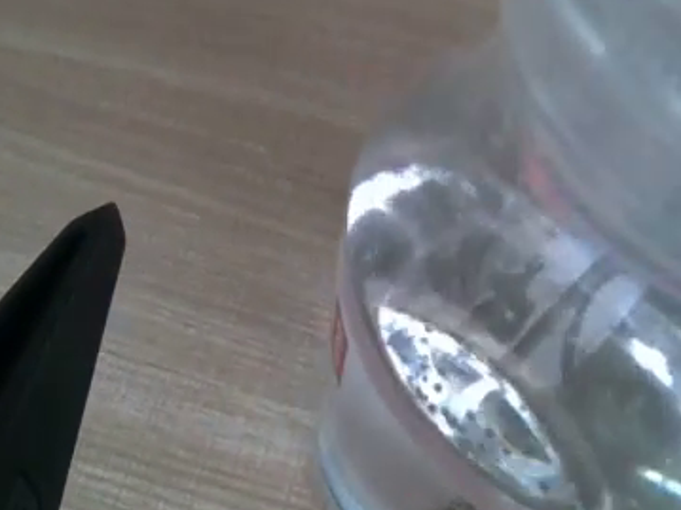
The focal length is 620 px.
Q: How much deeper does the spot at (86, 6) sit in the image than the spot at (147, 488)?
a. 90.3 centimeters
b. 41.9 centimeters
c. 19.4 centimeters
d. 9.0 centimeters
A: d
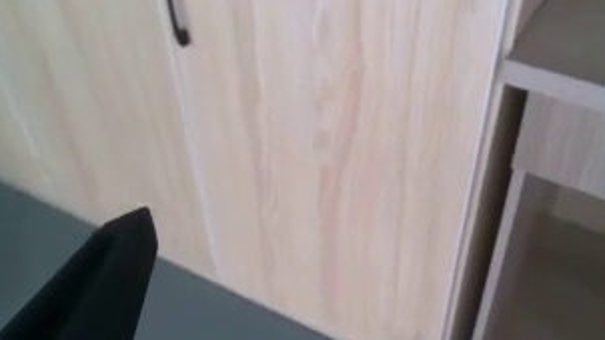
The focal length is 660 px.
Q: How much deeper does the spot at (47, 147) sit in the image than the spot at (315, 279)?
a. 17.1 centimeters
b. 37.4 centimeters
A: a
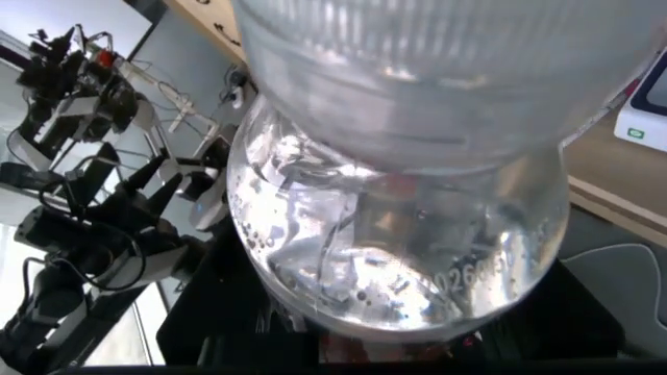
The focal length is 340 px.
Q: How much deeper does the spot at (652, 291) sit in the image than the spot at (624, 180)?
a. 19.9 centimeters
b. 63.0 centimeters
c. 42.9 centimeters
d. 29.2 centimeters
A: c
